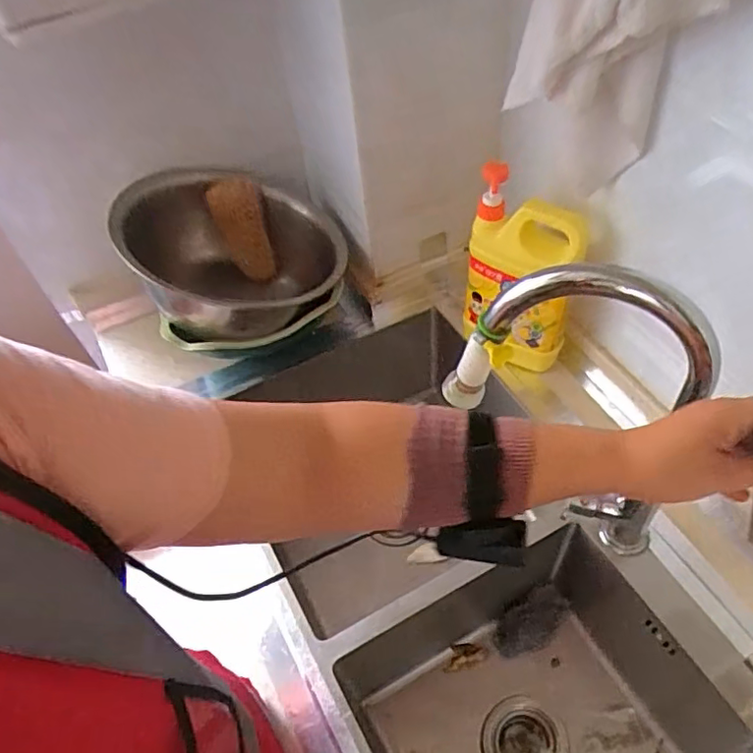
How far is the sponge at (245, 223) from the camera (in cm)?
90.6
